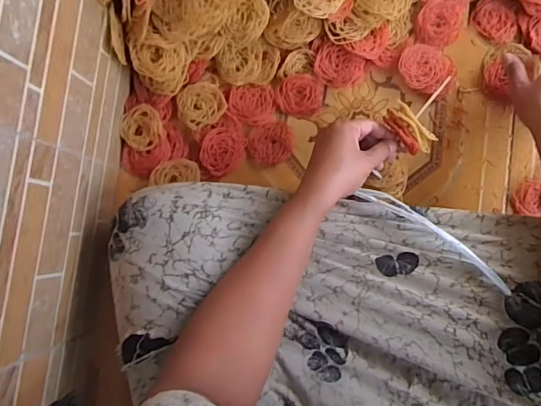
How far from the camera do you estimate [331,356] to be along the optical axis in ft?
1.48

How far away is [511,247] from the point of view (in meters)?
0.45

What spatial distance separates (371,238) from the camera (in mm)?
474

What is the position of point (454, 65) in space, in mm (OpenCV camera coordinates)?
(235, -177, 566)

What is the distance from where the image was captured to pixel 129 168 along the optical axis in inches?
23.74

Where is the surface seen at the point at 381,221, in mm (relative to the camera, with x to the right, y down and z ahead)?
(119, 20, 482)

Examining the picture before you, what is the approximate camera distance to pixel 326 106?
1.938 feet

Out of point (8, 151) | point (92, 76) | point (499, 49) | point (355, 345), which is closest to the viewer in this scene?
point (8, 151)

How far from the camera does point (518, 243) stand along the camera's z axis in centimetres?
45.0

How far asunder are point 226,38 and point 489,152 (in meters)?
0.36

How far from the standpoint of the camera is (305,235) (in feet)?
1.46

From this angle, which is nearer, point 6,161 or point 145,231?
point 6,161

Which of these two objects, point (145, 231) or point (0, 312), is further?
point (145, 231)

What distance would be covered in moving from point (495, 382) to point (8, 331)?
1.436 feet

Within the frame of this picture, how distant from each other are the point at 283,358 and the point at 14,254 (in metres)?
0.26

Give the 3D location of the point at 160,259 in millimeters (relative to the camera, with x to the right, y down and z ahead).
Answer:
(-105, 54, 457)

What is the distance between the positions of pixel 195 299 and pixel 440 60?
41.2cm

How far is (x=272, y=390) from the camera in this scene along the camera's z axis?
1.455 feet

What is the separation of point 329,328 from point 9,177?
318 mm

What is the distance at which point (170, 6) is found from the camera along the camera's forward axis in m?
0.52

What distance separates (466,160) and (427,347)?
26.2 cm

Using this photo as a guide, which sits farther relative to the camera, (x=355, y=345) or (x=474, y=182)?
(x=474, y=182)

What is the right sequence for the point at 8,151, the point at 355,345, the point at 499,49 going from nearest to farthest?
the point at 8,151 → the point at 355,345 → the point at 499,49
